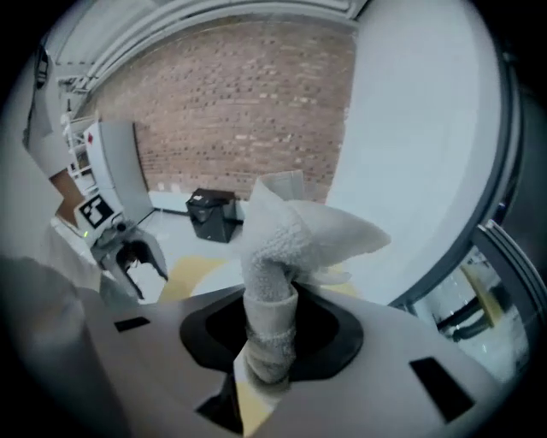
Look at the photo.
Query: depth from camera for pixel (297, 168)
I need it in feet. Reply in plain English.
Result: The camera sees pixel (297, 168) at a depth of 4.3 feet.
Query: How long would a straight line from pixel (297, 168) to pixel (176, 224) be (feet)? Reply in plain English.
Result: The real-world distance between pixel (297, 168) and pixel (176, 224) is approximately 5.9 feet.
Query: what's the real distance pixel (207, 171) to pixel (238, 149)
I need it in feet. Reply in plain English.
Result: A straight line from pixel (207, 171) to pixel (238, 149) would be 1.6 feet long.
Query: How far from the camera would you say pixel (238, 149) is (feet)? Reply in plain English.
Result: Pixel (238, 149) lies at roughly 4.1 feet from the camera.
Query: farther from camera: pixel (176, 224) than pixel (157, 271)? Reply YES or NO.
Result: YES
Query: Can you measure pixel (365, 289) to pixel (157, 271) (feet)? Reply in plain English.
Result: The 3D distance between pixel (365, 289) and pixel (157, 271) comes to 2.8 feet.
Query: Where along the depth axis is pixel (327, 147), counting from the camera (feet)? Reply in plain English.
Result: From the lens, pixel (327, 147) is about 3.8 feet away.
